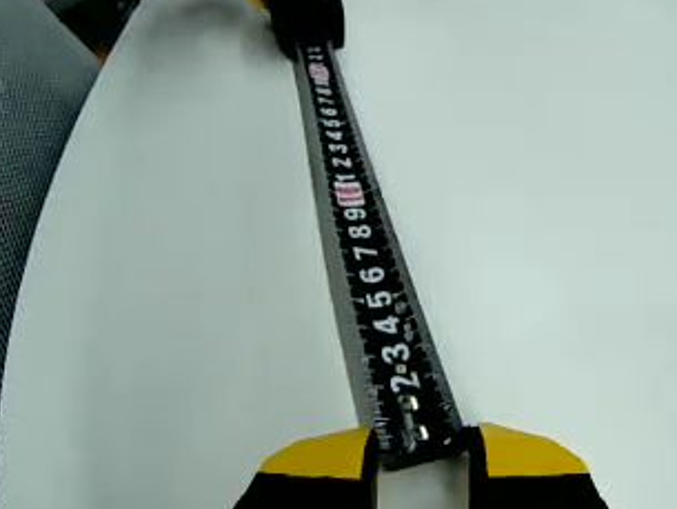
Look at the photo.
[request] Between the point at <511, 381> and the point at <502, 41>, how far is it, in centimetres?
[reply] 20.9 centimetres
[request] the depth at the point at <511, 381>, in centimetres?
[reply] 13.9 centimetres
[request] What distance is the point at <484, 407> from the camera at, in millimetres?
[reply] 136 millimetres
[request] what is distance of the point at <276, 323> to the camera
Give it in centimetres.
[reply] 16.8 centimetres
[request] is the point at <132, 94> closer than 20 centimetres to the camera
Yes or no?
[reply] No
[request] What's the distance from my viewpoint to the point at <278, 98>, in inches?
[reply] 9.8 inches
